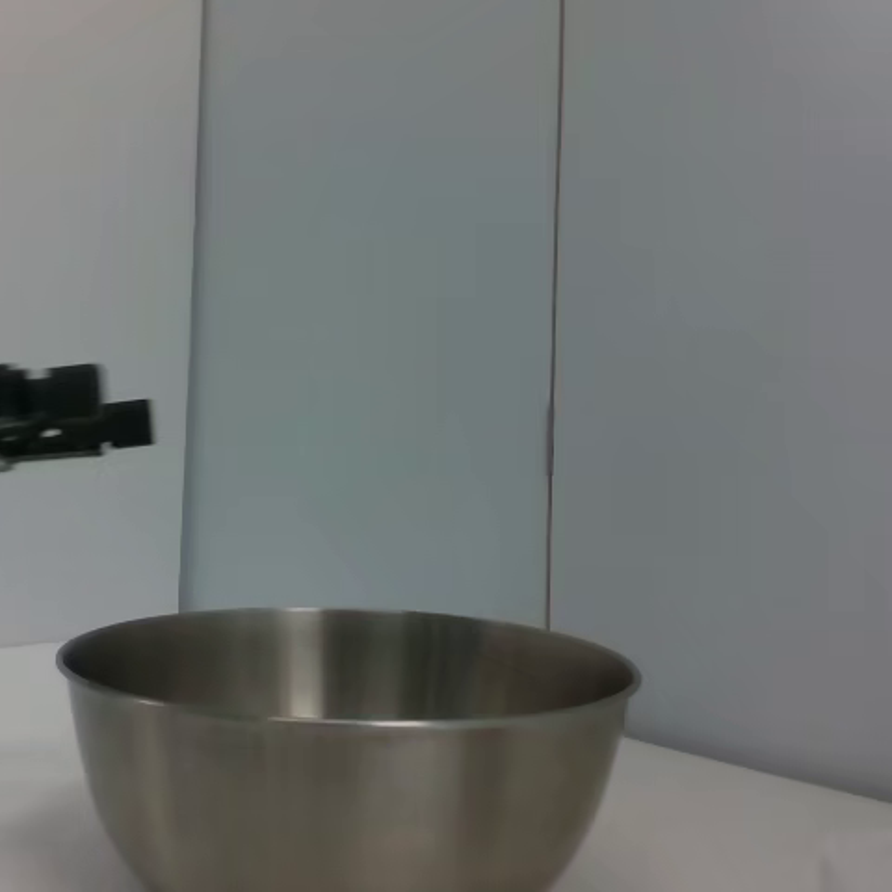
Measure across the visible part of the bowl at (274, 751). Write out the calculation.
True span ≈ 18.3 cm
Edge pixels: (80, 750), (614, 750)
Span in the image = 614 - 80 = 534 px
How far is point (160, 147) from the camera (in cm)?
101.1
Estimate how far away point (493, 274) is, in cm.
77.2
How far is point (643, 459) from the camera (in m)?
0.681
